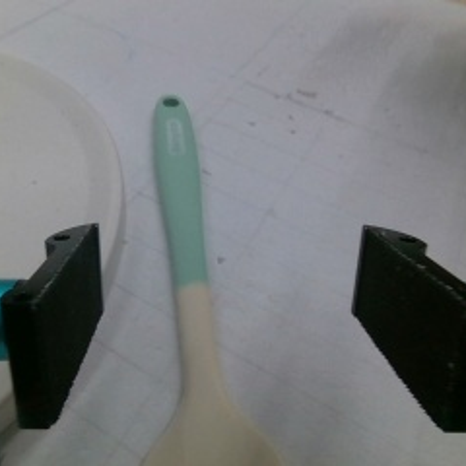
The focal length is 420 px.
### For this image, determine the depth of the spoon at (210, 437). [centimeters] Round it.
11 cm.

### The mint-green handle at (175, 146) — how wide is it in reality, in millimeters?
16 mm.

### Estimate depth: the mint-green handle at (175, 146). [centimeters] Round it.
18 cm.

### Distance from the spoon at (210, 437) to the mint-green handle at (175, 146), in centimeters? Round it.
11 cm.

